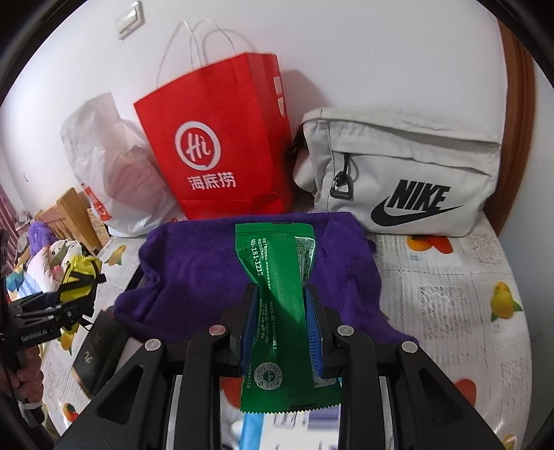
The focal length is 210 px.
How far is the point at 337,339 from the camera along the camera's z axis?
0.231 ft

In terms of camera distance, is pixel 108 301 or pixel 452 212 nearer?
pixel 452 212

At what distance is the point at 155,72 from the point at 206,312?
0.490 m

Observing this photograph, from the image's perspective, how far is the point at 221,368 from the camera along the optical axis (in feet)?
0.202

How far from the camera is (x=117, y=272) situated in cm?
34.9

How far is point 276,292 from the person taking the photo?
0.352ft

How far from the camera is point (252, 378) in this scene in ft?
0.280

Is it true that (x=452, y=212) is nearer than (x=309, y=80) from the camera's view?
Yes

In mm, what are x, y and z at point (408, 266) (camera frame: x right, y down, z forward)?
(175, 43, 256)

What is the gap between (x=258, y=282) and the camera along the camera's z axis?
11.2 centimetres

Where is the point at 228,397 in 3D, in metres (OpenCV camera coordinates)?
(-0.057, 0.174, 0.176)

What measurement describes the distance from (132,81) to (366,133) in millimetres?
523

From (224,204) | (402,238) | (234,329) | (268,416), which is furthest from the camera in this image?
(224,204)

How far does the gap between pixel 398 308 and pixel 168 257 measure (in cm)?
36.7

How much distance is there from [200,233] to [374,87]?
39.8cm

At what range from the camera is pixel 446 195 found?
0.226 m

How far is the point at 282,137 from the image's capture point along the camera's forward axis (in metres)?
0.315

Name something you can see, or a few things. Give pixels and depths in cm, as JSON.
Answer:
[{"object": "green sachet", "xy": [277, 294], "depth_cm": 10.6}, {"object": "grey Nike bag", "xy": [409, 173], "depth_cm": 23.2}]
